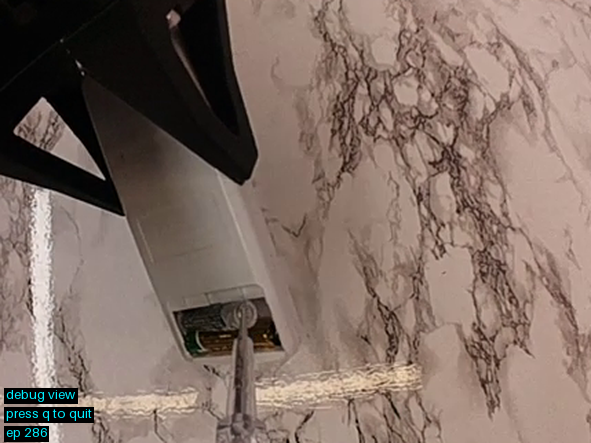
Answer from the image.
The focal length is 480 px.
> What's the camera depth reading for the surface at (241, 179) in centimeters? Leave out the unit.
15.6
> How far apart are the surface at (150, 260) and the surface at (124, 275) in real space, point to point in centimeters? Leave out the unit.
13.0
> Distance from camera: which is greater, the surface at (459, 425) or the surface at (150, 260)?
surface at (459, 425)
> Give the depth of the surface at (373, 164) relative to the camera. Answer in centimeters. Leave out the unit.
34.8
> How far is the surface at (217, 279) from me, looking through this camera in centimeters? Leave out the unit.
16.7
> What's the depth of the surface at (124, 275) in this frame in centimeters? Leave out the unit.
29.3
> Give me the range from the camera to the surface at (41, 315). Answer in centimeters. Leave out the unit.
27.5
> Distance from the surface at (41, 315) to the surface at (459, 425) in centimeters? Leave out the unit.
29.4
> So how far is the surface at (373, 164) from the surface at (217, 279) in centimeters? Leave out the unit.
21.0
